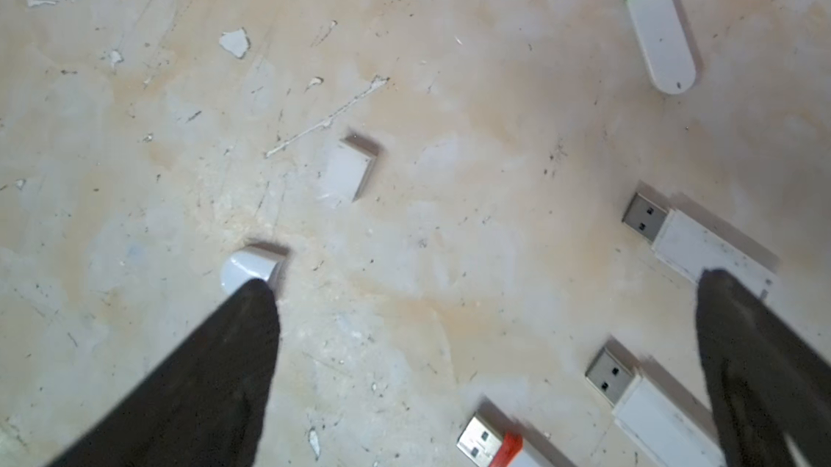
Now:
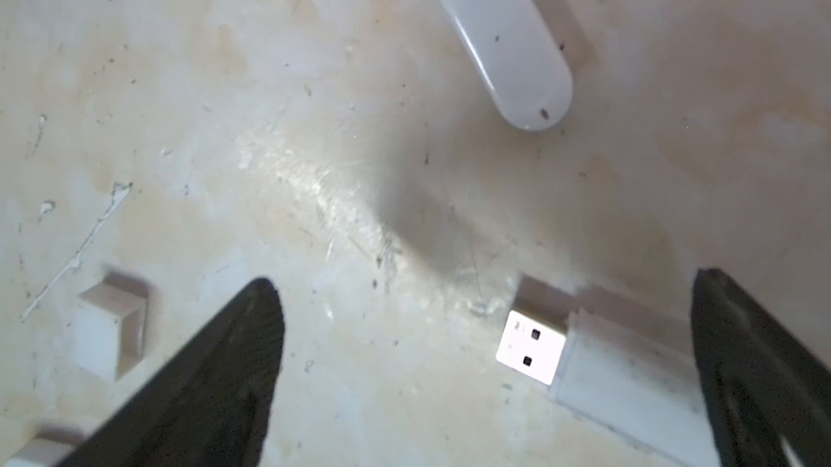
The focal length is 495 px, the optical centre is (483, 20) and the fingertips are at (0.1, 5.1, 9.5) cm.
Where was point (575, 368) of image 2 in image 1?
[670, 234]
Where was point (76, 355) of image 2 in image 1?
[321, 180]
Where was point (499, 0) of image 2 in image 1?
[666, 21]
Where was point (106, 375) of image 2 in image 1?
[339, 201]
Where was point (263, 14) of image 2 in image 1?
out of view
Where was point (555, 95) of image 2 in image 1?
[686, 78]
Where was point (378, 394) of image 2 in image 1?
[530, 245]
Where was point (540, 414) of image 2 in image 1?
[635, 270]
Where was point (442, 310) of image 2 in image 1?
[586, 195]
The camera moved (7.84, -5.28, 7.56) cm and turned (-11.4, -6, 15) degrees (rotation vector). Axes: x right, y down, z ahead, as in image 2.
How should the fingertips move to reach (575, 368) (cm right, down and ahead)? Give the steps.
Same point in image 1: (670, 234)
Lens distortion: small
Without the rotation = (670, 234) rotated by (11.4, 6, -15) degrees = (756, 73)
Parallax in y = 73 − 368 = -295 px
Pixels from centre = 73 − 20 = 53 px
Depth = (focal length × move down − pixels from centre × move ahead) / parallax = (495 × (-5.28) − 53 × 7.56) / (-295) = (-2613.6 − 400.68) / (-295) = -3014.28 / (-295) = 10.2 cm
Right of the camera ≈ 1.9 cm
Down from the camera ≈ 6.7 cm
From the fingertips = (right, down, depth) − fingertips = (1.9, 6.7, 10.2) − (0.1, 5.1, 9.5) = (1.8, 1.6, 0.7) cm
Between the fingers? maybe
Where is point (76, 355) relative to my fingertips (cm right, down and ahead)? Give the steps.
Same point in image 1: (321, 180)
Lens distortion: small
Without the rotation = (321, 180) rotated by (11.4, 6, -15) degrees = (413, 102)
Parallax in x = 413 − 76 = 337 px
Pixels from centre = 413 − 483 = -70 px
Depth = (focal length × move right − pixels from centre × move ahead) / parallax = (495 × 7.84 − (-70) × 7.56) / 337 = (3880.8 − (-529.2)) / 337 = 4410 / 337 = 13.1 cm
Right of the camera ≈ -10.8 cm
Down from the camera ≈ 8.3 cm
From the fingertips = (right, down, depth) − fingertips = (-10.8, 8.3, 13.1) − (0.1, 5.1, 9.5) = (-10.9, 3.2, 3.6) cm
Between the fingers? no
